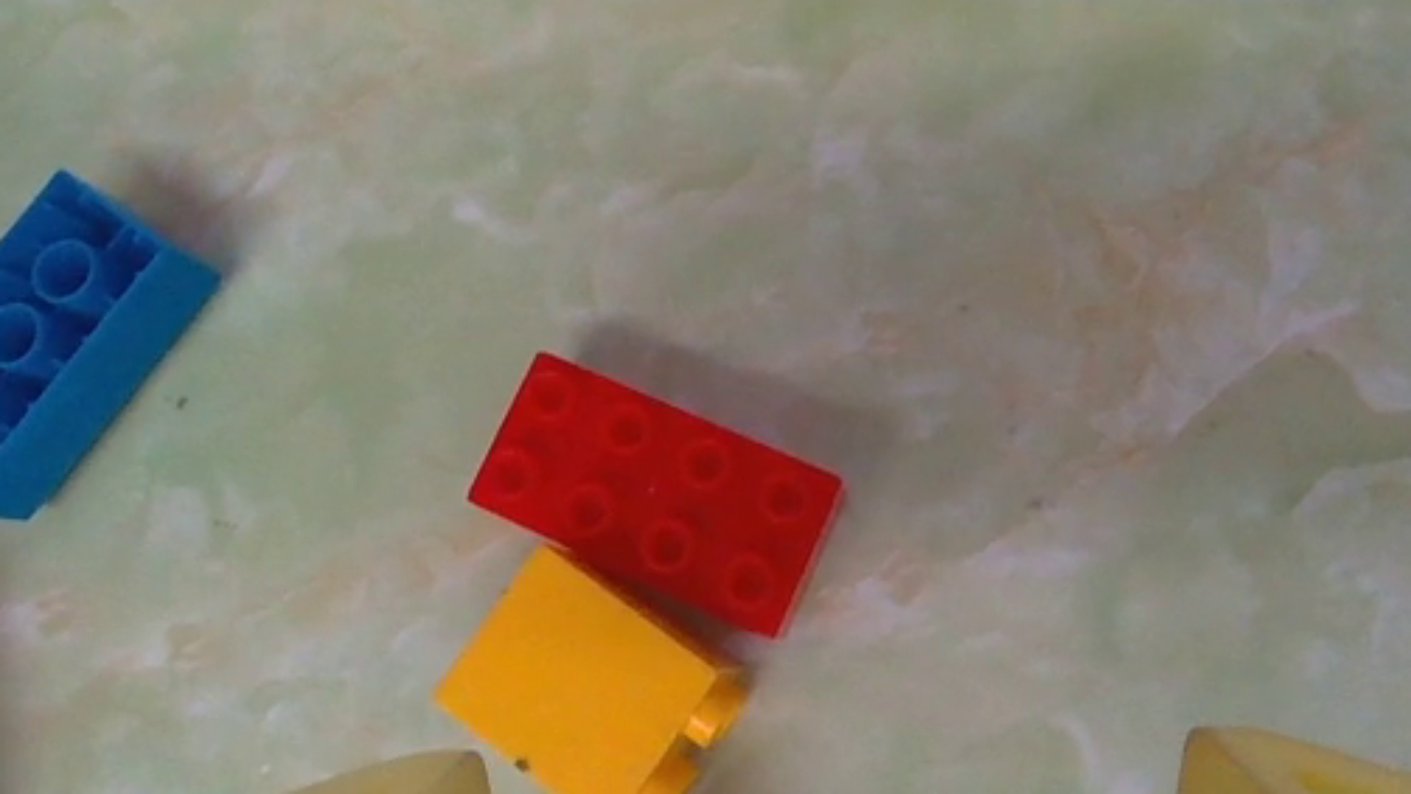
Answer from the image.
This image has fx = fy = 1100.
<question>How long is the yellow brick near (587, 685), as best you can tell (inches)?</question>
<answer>2 inches</answer>
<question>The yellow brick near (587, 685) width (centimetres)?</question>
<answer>3 centimetres</answer>
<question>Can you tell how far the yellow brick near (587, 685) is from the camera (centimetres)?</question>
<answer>18 centimetres</answer>
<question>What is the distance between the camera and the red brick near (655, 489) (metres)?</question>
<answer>0.20 metres</answer>
